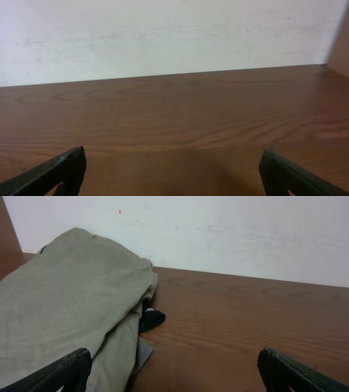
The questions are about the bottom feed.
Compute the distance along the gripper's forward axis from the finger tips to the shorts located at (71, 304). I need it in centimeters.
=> 16.1 cm
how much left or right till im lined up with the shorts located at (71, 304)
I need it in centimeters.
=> left 15.9 cm
